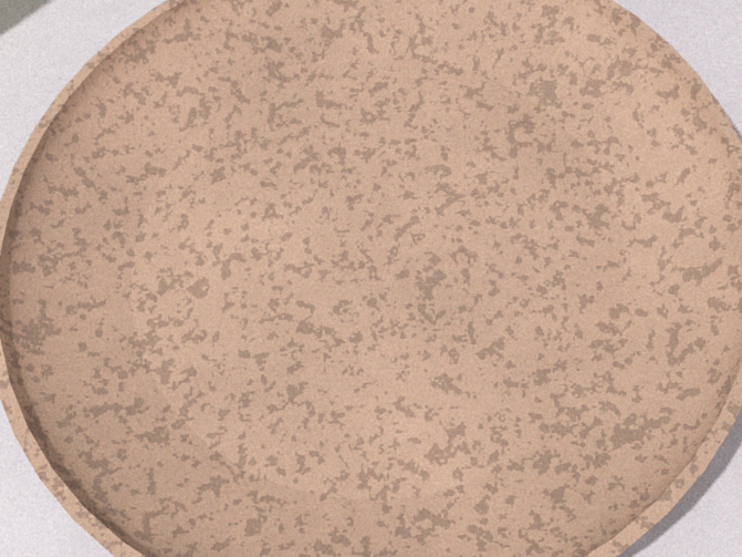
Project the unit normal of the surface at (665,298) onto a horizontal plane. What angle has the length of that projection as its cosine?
69°.

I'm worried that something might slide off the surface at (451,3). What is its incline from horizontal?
25°.

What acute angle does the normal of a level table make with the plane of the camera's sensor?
63°.

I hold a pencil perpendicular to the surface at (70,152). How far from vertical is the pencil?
35°.

